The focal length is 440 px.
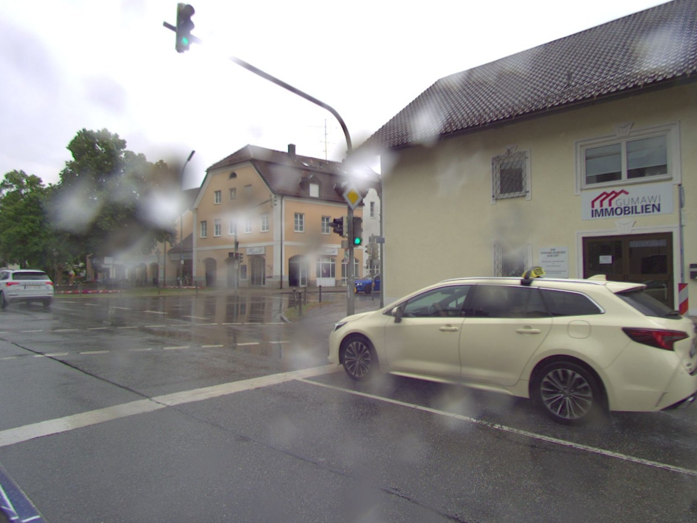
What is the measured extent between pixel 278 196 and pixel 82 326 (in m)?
26.2

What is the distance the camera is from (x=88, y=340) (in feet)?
31.6

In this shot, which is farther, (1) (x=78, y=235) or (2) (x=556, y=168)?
(1) (x=78, y=235)

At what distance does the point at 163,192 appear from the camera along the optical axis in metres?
39.8

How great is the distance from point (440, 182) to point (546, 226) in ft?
13.6

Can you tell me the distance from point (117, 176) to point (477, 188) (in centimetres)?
3375

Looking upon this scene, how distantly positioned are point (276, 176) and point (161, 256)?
1810cm

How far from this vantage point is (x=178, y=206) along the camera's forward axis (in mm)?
39976

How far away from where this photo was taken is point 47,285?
18.1m

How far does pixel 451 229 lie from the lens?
1589 centimetres

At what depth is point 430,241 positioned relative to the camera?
16.5m

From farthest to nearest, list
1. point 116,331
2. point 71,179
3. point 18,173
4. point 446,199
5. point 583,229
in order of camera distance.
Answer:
point 18,173
point 71,179
point 446,199
point 583,229
point 116,331

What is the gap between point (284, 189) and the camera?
39.3 metres

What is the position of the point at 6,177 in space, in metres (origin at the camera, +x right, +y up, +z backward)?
(-44.79, 10.63, -57.73)

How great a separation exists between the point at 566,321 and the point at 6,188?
7064 centimetres

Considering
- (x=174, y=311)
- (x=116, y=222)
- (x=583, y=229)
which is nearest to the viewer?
(x=583, y=229)

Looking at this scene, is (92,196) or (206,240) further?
(206,240)

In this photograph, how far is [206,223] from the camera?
145 feet

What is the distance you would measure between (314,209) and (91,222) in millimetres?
17895

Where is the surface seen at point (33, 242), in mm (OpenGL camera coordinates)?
(-33149, 1953, -46507)

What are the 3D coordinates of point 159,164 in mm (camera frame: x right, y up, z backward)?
(-17170, 8571, -40174)

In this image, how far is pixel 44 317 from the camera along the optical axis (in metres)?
15.0

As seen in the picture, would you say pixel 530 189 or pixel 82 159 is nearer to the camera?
pixel 530 189
